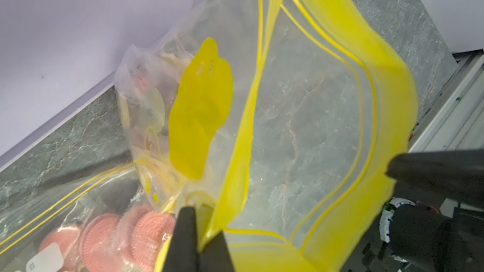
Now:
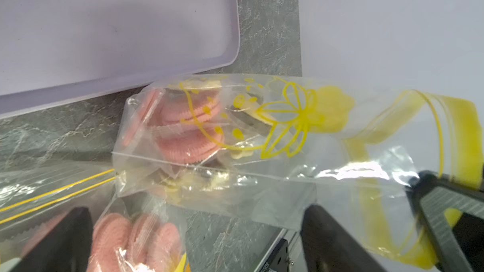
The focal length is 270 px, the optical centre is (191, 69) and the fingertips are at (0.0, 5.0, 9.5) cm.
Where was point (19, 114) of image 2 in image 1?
out of view
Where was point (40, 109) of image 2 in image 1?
[8, 166]
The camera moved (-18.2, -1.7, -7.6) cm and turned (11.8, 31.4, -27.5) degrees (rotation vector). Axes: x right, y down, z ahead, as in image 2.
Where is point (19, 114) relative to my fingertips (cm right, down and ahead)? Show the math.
Match in image 1: out of view, so can't triangulate
Depth ~ 16.2 cm
Right of the camera ~ -10.3 cm
Down from the camera ~ 2.5 cm
From the fingertips = (right, down, depth) - fingertips = (-10.3, 2.5, 16.2) - (0.0, 5.0, 9.5) = (-10.3, -2.5, 6.7) cm
Between the fingers? no
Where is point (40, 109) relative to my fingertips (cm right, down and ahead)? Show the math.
Match in image 1: (8, 166)
Lens distortion: small
With the camera's turn undone = (8, 166) rotated by (-11.8, -31.4, 27.5) degrees = (-574, 96)
Parallax in x = -574 - 40 = -614 px
Pixels from centre = -574 - 191 = -765 px
Depth = (focal length * move right - pixels from centre * move ahead) / parallax = (270 * (-18.2) - (-765) * (-7.6)) / (-614) = (-4914 - 5814) / (-614) = -10728 / (-614) = 17.5 cm
Right of the camera ~ -9.8 cm
Down from the camera ~ 2.4 cm
From the fingertips = (right, down, depth) - fingertips = (-9.8, 2.4, 17.5) - (0.0, 5.0, 9.5) = (-9.8, -2.6, 8.0) cm
Between the fingers? no
